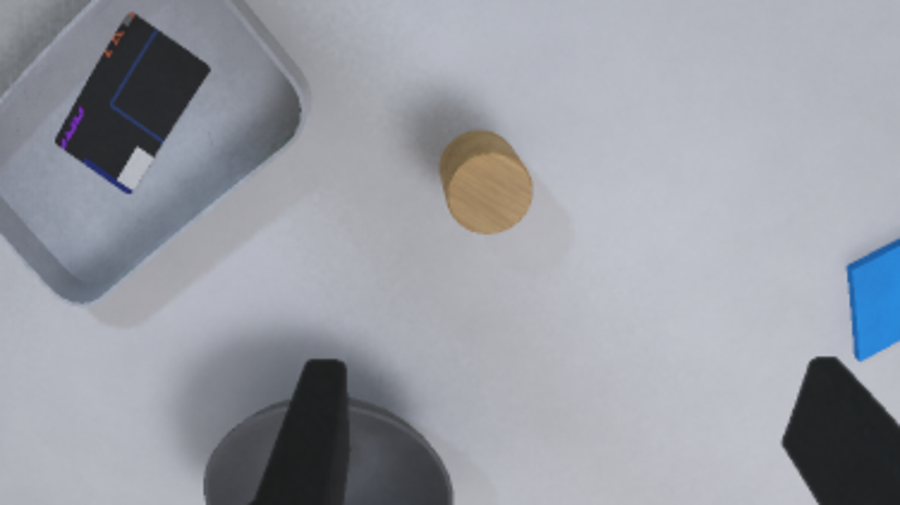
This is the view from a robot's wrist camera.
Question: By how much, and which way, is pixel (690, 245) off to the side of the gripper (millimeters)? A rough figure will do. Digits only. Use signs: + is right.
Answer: 139

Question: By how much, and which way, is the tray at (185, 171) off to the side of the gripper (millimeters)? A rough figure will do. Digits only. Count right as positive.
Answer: -146

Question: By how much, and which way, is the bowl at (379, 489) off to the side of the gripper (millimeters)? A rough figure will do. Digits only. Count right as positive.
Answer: -46

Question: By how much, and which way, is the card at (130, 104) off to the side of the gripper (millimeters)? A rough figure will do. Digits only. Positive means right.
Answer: -173

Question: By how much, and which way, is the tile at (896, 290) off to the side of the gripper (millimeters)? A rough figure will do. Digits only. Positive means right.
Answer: 309

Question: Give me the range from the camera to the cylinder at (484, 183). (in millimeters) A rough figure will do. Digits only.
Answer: 324

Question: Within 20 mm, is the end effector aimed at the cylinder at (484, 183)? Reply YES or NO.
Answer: NO

